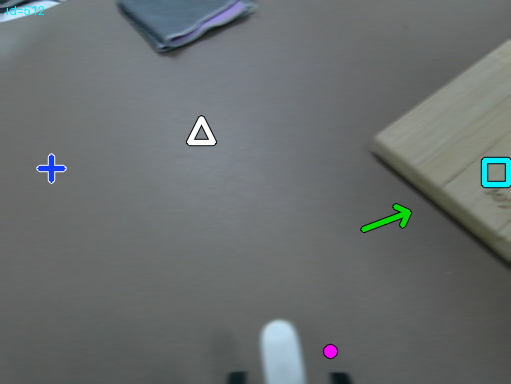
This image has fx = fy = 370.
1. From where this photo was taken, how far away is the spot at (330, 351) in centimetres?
That's 22.9 cm.
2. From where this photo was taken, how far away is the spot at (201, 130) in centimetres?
I'd say 33.6 cm.
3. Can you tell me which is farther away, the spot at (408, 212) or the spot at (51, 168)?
The spot at (51, 168) lies farther out.
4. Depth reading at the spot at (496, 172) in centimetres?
About 26.2 cm from the camera.
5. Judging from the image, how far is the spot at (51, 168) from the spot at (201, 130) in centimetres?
Close to 13.7 cm.
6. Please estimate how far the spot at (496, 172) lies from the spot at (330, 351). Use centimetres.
It's about 17.2 cm.
